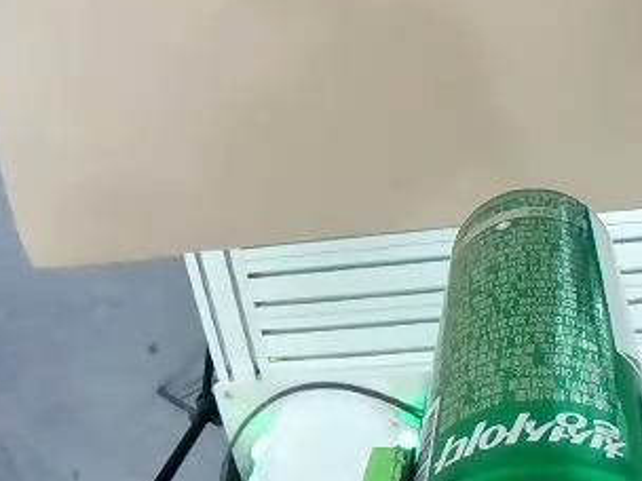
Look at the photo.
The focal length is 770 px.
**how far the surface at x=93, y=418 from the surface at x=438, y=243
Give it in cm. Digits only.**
140.6

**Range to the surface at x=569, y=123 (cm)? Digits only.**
46.3

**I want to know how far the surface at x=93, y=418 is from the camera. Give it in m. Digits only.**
1.820

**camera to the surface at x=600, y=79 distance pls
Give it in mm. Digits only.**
447

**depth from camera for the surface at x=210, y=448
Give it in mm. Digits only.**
1803

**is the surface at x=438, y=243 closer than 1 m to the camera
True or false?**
True

